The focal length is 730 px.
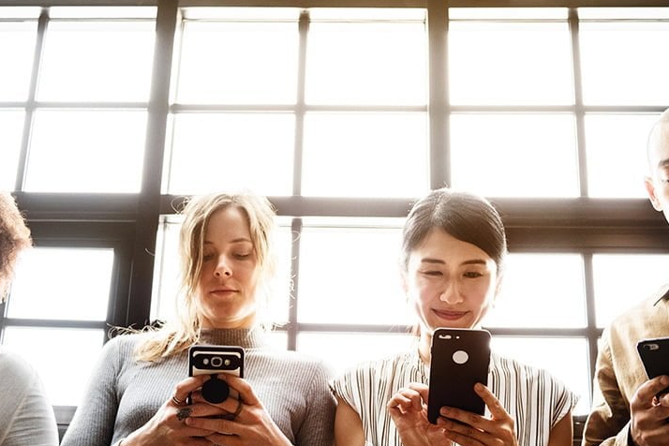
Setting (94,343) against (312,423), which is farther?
(94,343)

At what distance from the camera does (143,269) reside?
2.33 m

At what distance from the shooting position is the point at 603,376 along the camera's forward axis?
5.77ft

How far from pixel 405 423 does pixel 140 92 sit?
1757 millimetres

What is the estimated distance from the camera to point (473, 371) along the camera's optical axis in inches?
52.7

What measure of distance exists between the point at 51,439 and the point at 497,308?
4.50 feet

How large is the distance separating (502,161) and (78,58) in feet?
5.26

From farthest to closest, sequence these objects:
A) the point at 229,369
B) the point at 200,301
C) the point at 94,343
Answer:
the point at 94,343, the point at 200,301, the point at 229,369

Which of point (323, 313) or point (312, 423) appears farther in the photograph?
point (323, 313)

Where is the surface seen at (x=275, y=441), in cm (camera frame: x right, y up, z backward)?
(-12, -44, -146)

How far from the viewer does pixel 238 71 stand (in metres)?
2.71

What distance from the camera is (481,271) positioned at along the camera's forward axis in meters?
1.63

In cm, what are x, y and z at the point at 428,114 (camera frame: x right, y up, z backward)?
(32, 36, -250)

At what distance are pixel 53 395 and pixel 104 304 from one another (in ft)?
1.08

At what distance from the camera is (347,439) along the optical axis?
1.62 meters

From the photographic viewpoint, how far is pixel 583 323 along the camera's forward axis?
2316 millimetres

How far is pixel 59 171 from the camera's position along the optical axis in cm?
259

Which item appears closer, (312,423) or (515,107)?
(312,423)

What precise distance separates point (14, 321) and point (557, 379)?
67.8 inches

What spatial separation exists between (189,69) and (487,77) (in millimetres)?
1085

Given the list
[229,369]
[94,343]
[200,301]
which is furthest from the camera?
[94,343]

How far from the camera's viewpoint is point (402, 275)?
174cm

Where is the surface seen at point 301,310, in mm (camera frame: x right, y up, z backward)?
(-108, -285, -2373)
